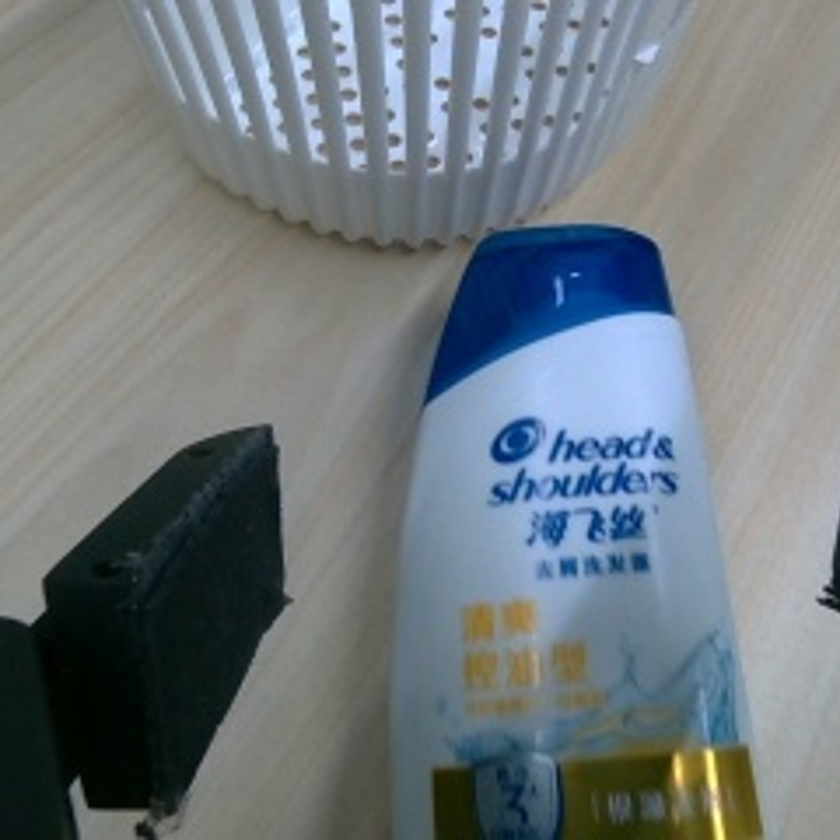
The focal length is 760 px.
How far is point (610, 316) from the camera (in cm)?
14.3
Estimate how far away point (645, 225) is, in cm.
19.5
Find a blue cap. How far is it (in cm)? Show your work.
Pixel: (551, 278)
Edges: (445, 323), (656, 247)
Size in pixels = √((656 − 445)² + (323 − 247)²) = 224 px
Real size ≈ 4.6 cm
Distance from the camera = focal length × real size / size in pixels = 760 × 4.6 / 224 = 15.6 cm
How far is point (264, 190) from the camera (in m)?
0.17
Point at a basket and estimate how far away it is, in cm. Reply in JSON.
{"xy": [404, 120], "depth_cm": 14.2}
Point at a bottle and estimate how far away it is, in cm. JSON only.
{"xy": [572, 722], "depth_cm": 11.8}
